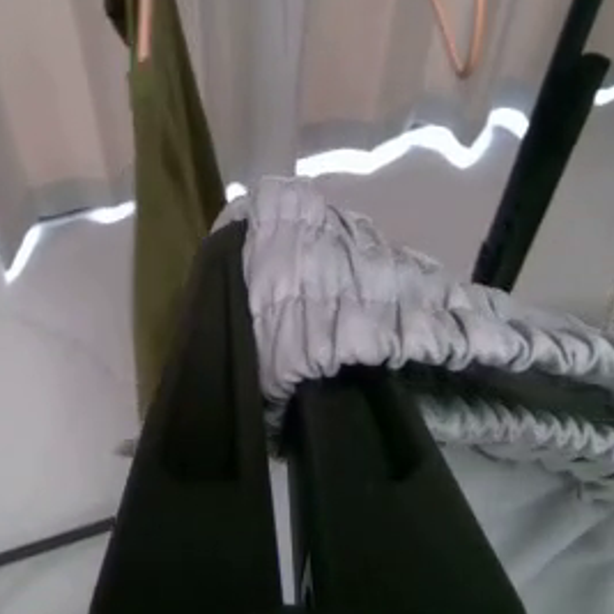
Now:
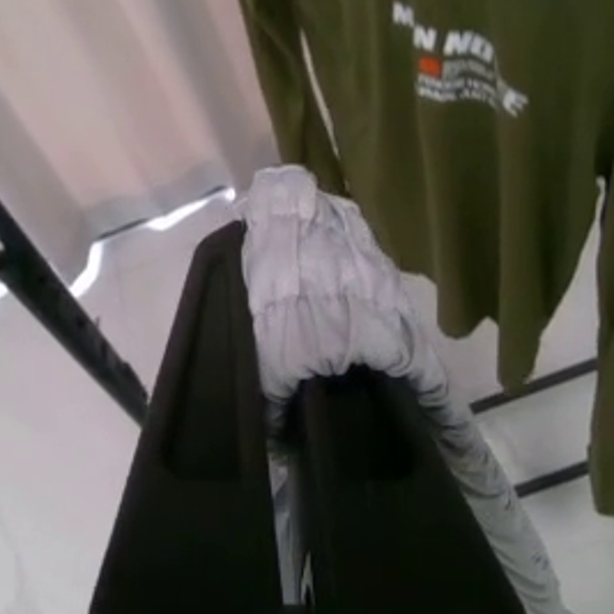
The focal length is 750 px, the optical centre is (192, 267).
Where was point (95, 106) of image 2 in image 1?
out of view
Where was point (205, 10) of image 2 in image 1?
out of view
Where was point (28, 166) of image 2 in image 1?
out of view
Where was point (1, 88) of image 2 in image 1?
out of view
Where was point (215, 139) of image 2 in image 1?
out of view
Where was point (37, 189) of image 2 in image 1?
out of view
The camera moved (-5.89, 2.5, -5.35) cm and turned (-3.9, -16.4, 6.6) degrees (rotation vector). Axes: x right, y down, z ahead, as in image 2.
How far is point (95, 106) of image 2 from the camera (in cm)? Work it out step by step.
Same point in image 1: out of view, so can't triangulate
Depth ≈ 138.7 cm
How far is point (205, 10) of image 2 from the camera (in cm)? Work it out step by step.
Same point in image 1: out of view, so can't triangulate
Depth ≈ 128.4 cm
